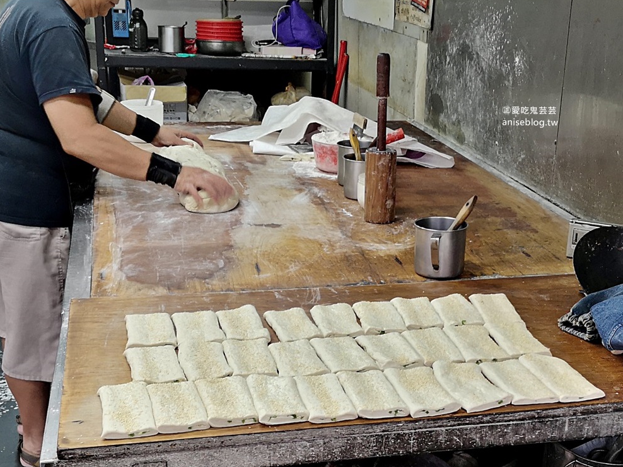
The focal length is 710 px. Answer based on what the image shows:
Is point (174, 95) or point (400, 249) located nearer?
point (400, 249)

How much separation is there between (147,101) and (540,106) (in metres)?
1.61

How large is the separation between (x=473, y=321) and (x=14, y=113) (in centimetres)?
138

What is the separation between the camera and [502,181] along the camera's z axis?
2.55 m

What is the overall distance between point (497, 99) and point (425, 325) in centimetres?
149

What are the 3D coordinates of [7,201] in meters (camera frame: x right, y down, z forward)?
(-0.88, -0.09, 2.07)

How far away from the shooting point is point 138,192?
2353 millimetres

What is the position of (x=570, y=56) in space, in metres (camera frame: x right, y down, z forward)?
(0.77, -0.53, 2.13)

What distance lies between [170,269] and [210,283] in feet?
0.43

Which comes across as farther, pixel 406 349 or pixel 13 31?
pixel 13 31

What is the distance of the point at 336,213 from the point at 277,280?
0.54 metres

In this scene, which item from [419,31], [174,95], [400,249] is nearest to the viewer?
[400,249]

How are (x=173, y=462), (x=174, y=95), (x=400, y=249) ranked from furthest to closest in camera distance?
(x=174, y=95) → (x=400, y=249) → (x=173, y=462)

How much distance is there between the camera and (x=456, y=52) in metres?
3.08

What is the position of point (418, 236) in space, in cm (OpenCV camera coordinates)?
(25, 1, 167)

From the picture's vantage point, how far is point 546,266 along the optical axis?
1768 mm

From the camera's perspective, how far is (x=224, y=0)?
5.90 m

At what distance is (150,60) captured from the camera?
497 centimetres

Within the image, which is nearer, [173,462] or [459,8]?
[173,462]

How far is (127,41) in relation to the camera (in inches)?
219

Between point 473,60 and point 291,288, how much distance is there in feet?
5.48

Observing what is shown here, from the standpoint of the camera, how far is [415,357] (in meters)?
1.32

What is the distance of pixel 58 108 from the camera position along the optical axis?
6.02 ft
